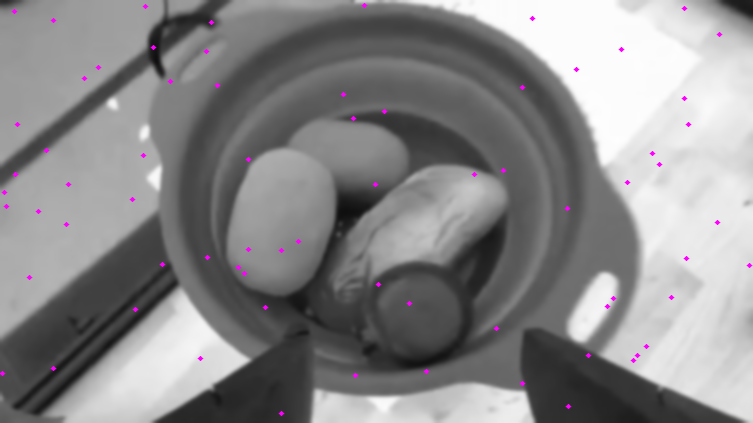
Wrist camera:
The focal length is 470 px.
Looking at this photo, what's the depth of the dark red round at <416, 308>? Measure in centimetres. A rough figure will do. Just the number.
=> 19
